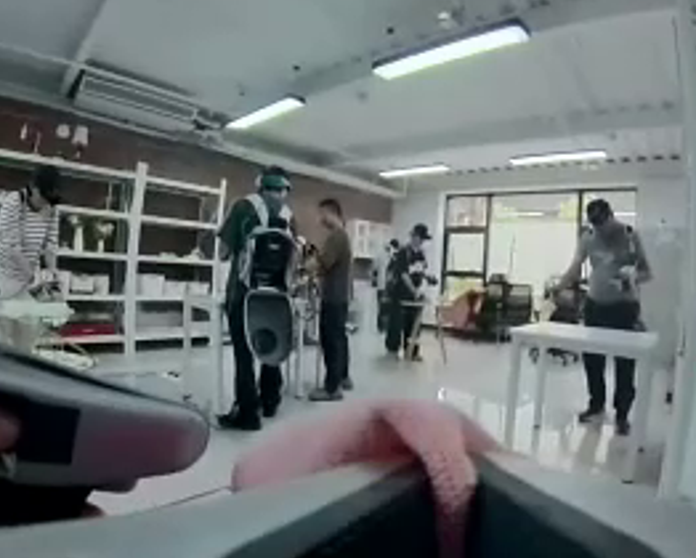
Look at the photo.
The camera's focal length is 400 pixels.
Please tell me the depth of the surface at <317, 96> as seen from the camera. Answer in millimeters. Maybe 3741 mm.
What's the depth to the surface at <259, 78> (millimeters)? Approximately 3886 mm.
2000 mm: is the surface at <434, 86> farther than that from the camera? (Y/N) Y
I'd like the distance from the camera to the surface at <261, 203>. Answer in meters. I'd estimate 2.510 m.
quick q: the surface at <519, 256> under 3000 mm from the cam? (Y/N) N
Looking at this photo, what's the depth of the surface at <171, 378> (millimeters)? 3452 mm from the camera.
